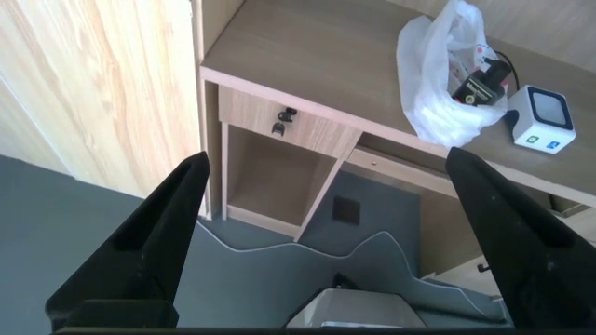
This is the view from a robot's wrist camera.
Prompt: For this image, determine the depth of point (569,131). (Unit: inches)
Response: 22.2

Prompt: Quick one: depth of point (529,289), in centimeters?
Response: 8.4

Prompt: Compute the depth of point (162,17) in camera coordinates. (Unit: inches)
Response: 18.7

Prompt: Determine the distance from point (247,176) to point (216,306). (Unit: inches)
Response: 16.9

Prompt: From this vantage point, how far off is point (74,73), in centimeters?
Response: 63.0

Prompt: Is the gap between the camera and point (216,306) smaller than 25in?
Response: No

